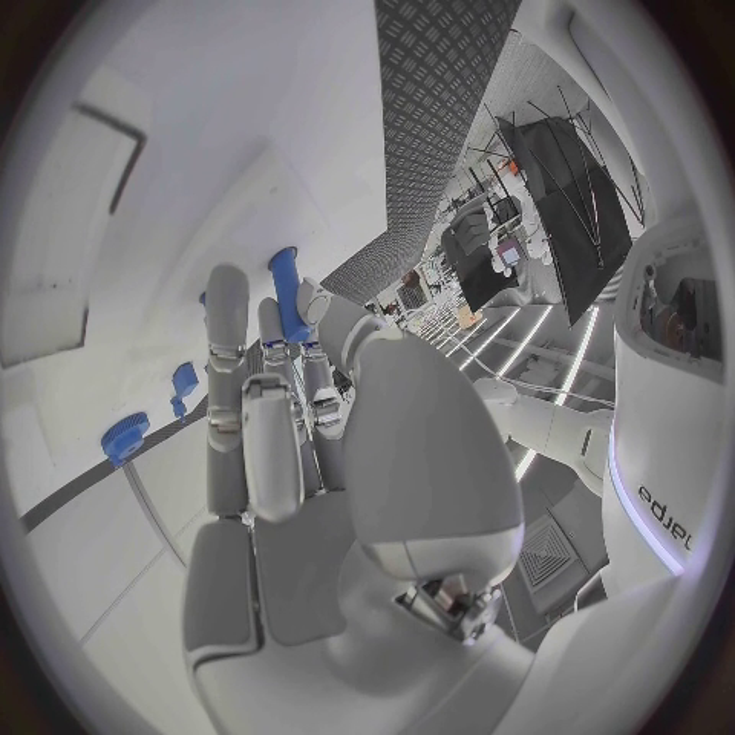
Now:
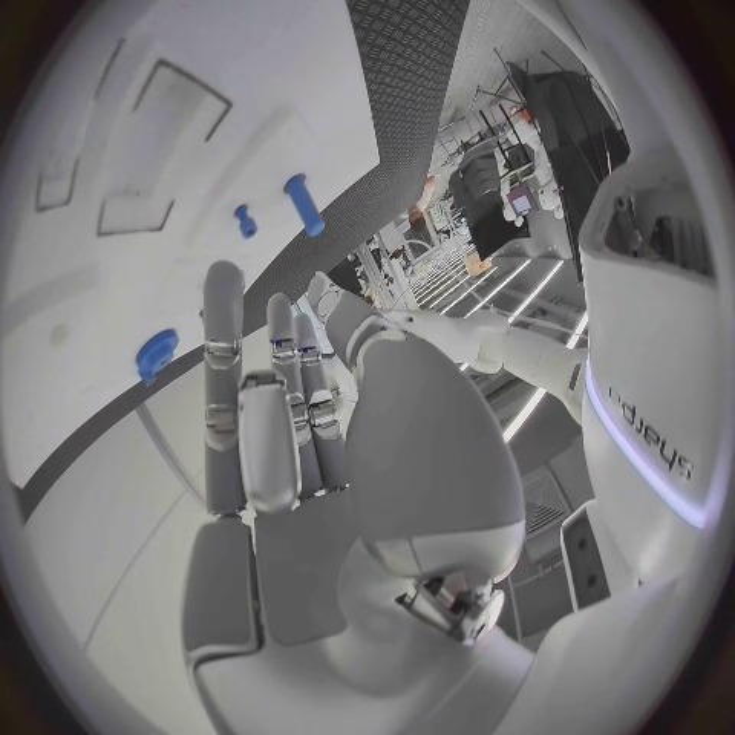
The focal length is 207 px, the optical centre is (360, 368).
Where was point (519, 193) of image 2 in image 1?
[508, 245]
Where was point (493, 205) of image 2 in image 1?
[483, 259]
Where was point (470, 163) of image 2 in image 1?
[461, 220]
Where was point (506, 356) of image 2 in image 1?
[513, 427]
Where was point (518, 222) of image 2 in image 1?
[507, 273]
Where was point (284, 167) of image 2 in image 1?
[268, 238]
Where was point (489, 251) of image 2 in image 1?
[479, 304]
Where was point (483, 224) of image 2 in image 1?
[473, 277]
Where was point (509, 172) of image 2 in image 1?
[497, 226]
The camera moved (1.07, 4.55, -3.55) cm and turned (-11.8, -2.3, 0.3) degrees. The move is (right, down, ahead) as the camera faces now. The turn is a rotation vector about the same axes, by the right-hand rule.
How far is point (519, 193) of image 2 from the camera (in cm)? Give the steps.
In image 1: (508, 245)
Lens distortion: too large to triangulate
Depth by eye ≈ 135.9 cm
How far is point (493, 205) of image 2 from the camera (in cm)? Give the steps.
In image 1: (483, 259)
Lens distortion: too large to triangulate
Depth by eye ≈ 203.9 cm
